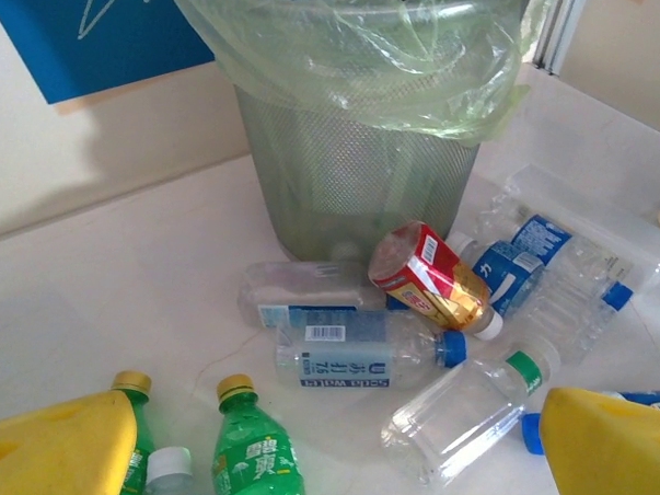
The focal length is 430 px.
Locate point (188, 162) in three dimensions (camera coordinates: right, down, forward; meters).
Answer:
(-0.204, -0.123, 0.623)

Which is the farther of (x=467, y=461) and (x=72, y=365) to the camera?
(x=72, y=365)

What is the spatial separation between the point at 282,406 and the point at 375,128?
24.3cm

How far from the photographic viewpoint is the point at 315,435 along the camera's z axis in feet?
1.16

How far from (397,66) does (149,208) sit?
41.0 cm

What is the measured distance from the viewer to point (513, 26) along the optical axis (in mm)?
250

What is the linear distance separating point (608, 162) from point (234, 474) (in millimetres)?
595

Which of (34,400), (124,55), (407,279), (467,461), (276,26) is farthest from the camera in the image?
(124,55)

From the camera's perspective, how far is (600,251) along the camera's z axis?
16.55 inches

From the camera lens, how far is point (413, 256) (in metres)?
0.34

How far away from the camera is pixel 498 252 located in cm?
39.8

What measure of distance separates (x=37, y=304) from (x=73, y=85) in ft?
0.82

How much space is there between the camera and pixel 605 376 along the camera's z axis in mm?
378

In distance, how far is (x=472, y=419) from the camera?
1.024ft

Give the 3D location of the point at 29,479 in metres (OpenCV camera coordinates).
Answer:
(-0.046, 0.035, 0.064)

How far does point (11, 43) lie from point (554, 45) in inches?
32.54

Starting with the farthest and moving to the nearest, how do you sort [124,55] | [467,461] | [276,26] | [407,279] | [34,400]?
[124,55]
[34,400]
[407,279]
[467,461]
[276,26]

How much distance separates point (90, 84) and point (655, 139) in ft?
2.47

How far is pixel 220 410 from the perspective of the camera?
1.123 feet

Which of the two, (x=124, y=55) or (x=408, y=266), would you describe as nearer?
(x=408, y=266)

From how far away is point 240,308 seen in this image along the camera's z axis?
404 millimetres

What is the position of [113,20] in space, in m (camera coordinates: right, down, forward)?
(-0.237, -0.248, 0.468)

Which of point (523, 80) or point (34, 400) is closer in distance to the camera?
point (34, 400)
